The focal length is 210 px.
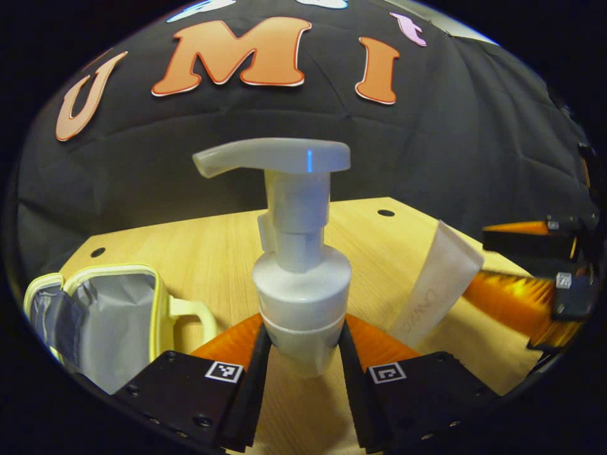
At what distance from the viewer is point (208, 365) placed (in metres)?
0.06

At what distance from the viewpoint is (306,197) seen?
2.80 inches

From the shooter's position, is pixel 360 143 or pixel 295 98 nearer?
pixel 295 98

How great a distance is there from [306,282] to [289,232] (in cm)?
2.6

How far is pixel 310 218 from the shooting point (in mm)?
75

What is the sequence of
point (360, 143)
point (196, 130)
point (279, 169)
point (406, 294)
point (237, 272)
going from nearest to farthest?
point (279, 169) < point (406, 294) < point (237, 272) < point (196, 130) < point (360, 143)

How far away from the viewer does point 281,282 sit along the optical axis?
0.08 m

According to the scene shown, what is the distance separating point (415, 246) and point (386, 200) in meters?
0.34

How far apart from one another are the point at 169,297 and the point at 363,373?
24.2 cm

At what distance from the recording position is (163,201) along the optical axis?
47.5 cm

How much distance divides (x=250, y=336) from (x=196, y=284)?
250 millimetres

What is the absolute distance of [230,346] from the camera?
0.285 feet

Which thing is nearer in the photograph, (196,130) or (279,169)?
(279,169)

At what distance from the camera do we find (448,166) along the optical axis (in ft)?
1.83

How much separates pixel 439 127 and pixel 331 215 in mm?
528

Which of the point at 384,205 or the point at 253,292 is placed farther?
the point at 384,205

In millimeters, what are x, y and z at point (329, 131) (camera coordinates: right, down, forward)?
(75, -317, 526)

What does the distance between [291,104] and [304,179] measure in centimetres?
51.1

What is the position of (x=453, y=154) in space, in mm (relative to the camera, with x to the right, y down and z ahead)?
(527, -299, 530)

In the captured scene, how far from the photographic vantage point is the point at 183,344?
0.18 meters

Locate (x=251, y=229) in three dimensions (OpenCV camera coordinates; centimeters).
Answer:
(-12.7, 0.4, 48.8)

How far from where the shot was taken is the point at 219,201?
1.799 ft

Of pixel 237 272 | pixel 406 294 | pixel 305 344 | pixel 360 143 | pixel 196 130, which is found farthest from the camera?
pixel 360 143
